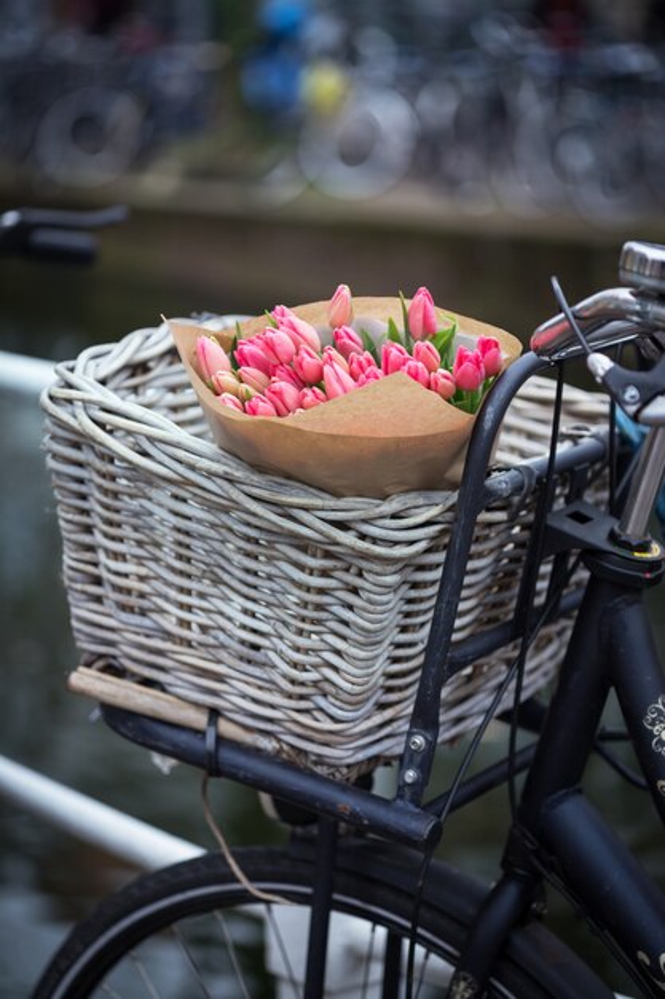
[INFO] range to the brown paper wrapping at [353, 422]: 169 centimeters.
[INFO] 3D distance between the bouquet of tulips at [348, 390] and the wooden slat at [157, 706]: 35 centimeters.
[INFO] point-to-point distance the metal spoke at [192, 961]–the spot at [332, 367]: 74 centimeters.
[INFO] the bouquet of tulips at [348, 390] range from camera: 174 centimeters.
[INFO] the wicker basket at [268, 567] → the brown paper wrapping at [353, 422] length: 16 centimeters.
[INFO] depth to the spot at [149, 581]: 187 centimeters.
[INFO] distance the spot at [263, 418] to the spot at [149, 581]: 23 centimeters.
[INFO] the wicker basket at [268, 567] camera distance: 177 centimeters.
